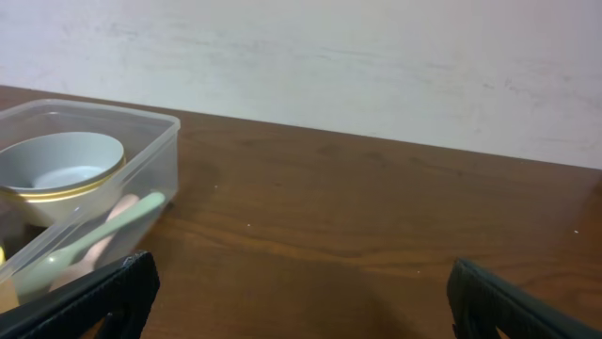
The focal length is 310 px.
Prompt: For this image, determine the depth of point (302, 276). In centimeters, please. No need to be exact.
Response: 30 cm

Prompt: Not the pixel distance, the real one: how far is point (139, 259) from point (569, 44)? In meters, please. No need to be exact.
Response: 0.66 m

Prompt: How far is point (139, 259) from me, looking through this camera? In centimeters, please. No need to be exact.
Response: 9 cm

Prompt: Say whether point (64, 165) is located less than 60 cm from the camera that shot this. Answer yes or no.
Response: Yes

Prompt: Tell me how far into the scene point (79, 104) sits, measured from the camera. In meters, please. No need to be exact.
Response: 0.36 m

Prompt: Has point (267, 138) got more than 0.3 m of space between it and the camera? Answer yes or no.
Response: Yes

